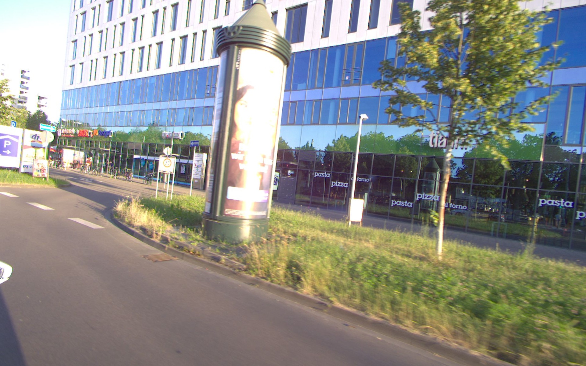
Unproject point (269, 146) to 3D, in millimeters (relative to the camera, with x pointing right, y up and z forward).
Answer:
(-544, 937, 6602)

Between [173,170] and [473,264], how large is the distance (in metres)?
11.2

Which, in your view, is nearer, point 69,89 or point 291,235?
point 291,235

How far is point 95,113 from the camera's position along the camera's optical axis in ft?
127

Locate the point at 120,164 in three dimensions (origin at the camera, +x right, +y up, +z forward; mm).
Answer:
(-20029, 2958, 34657)

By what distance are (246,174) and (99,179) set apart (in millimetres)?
26057

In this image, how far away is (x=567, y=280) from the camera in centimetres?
615

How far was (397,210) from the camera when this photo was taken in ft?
87.2

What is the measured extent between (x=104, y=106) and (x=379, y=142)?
35.4 meters

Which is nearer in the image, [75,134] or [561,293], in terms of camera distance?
[561,293]

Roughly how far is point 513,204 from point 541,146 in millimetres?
2827

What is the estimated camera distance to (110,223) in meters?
7.87

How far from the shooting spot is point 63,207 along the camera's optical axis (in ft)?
30.7

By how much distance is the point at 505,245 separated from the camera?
12.6 m

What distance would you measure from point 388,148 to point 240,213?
13.8m

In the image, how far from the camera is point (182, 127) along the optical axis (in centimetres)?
2883

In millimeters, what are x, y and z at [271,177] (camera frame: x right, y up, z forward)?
(-522, 310, 6861)

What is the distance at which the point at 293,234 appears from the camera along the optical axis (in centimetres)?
800

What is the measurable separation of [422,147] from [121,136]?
32.8m

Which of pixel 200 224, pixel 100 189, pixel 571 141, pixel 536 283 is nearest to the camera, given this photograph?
pixel 536 283

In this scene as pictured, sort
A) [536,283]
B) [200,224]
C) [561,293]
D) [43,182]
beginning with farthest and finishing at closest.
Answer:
[43,182] → [200,224] → [536,283] → [561,293]

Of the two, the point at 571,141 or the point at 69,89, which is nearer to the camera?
the point at 571,141

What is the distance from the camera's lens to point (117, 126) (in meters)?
35.4
